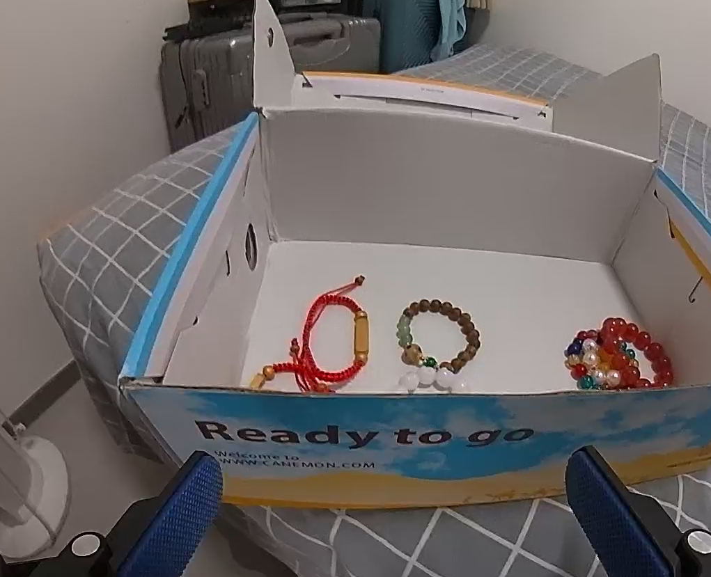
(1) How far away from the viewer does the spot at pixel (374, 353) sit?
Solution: Depth: 0.278 metres.
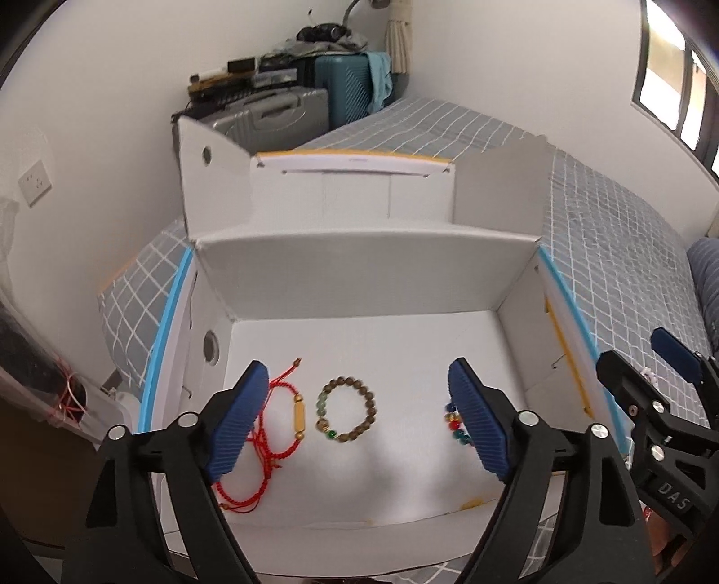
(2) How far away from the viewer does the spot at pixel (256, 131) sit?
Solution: Depth: 0.577 metres.
